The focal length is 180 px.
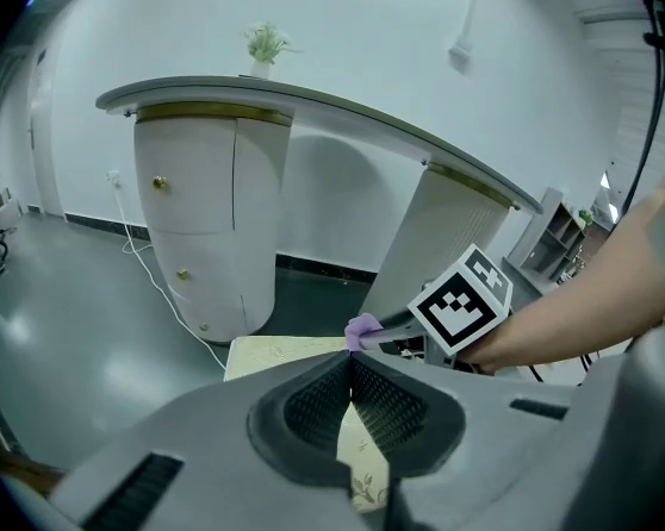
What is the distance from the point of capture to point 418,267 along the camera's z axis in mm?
502

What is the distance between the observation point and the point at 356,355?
10.1 cm

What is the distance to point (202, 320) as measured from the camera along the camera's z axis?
1.621ft

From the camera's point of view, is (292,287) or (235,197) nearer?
(235,197)

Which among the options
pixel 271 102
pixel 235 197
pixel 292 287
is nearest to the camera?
pixel 271 102

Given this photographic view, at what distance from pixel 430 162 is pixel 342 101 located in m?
0.350

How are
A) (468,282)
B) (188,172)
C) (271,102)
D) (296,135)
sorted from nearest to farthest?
(468,282) < (271,102) < (188,172) < (296,135)

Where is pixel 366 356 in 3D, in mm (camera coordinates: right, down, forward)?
(20, 54, 98)

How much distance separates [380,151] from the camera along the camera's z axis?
67.9cm

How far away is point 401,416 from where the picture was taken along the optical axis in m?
0.062

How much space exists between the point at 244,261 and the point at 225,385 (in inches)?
17.12

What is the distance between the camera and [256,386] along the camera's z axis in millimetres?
68

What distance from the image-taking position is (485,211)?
34.0 cm

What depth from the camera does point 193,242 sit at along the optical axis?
13.46 inches

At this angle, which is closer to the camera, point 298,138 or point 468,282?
point 468,282

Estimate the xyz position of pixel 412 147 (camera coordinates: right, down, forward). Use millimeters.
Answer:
(145, -219, 275)

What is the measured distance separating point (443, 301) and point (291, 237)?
34.29 inches

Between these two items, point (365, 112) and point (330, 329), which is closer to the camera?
point (365, 112)

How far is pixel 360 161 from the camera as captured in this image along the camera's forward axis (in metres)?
0.707

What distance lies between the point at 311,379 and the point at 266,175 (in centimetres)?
41.3

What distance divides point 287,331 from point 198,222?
1.855 feet

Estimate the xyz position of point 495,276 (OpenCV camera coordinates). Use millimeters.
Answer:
(152, 11, 131)

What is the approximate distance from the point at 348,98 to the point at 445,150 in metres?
0.183
